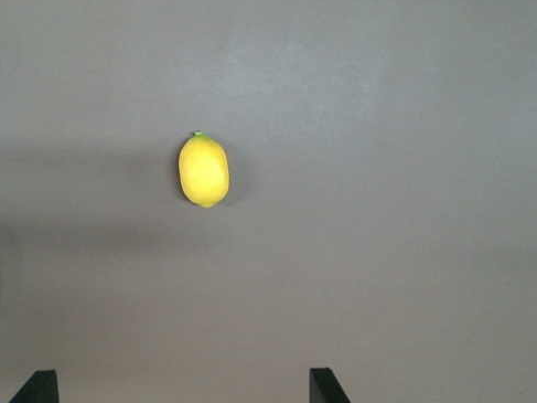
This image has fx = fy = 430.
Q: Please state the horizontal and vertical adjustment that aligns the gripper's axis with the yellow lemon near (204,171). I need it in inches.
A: 0.2 inches to the right and 3.0 inches up.
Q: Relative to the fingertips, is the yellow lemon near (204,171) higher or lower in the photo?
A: Higher.
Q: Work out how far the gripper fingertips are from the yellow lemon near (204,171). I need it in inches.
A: About 13.9 inches.
